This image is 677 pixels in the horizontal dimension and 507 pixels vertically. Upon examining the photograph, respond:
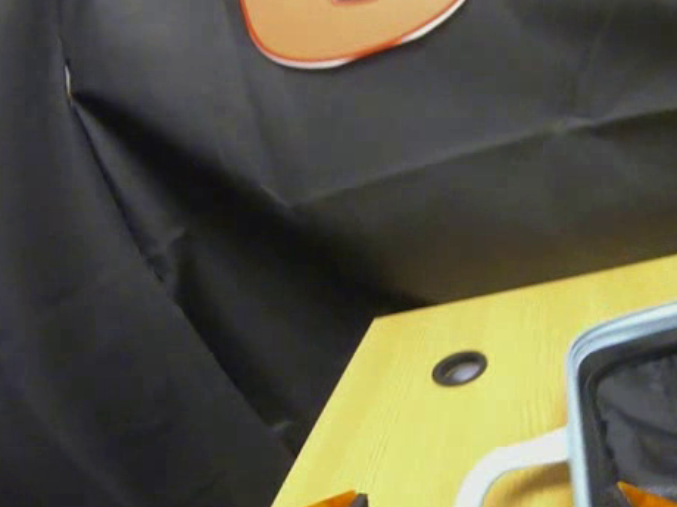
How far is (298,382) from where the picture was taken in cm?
66.8

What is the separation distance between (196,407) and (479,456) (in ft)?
1.415

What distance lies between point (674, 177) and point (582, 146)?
0.103 meters

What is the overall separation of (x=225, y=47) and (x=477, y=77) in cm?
30.3

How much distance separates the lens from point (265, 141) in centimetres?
54.2

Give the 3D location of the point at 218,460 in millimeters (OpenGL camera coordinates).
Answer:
(-186, -312, -591)

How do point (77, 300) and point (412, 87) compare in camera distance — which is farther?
point (77, 300)

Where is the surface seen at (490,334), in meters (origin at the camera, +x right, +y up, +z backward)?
(0.147, -0.089, -0.434)

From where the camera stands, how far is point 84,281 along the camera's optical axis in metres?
0.543

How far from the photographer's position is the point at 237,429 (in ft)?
2.001

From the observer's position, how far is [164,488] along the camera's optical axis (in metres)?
0.546

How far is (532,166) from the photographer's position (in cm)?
43.8

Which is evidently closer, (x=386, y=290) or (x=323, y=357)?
(x=386, y=290)

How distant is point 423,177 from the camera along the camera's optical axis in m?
0.488

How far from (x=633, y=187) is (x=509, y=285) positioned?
7.32 inches

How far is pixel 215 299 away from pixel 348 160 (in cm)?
28.1

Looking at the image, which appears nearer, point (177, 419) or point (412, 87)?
point (412, 87)

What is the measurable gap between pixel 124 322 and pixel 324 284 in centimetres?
27.0

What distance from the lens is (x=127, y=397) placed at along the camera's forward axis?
0.549m

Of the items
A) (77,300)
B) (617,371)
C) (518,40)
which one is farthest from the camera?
(77,300)

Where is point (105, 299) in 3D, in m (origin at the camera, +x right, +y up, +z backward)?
(-0.304, -0.052, -0.554)

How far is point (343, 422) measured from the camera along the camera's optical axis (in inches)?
15.44

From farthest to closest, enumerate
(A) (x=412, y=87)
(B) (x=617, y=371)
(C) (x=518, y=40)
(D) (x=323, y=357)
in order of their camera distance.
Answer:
(D) (x=323, y=357)
(A) (x=412, y=87)
(C) (x=518, y=40)
(B) (x=617, y=371)
